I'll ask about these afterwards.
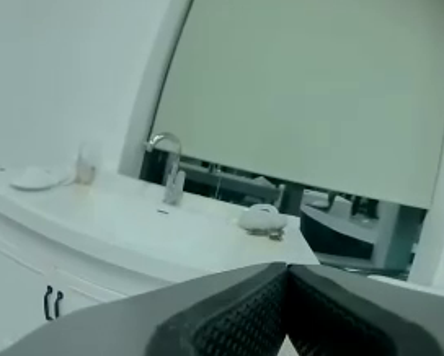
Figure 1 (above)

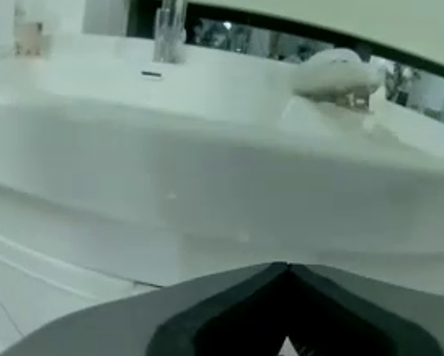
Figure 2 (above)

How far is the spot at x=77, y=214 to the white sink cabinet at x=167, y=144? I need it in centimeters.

11.2

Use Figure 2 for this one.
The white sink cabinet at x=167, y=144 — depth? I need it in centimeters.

9.7

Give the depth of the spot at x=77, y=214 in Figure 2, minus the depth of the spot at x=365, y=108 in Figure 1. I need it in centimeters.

-87.0

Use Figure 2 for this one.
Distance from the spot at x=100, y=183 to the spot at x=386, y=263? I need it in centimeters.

18.7

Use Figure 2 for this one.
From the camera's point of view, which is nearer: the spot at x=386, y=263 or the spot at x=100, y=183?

spot at x=100, y=183

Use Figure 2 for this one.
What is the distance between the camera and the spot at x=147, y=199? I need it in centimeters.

10.8

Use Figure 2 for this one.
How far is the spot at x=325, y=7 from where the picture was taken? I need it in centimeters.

55.7

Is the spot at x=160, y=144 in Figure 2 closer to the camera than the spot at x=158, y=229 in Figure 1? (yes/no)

yes

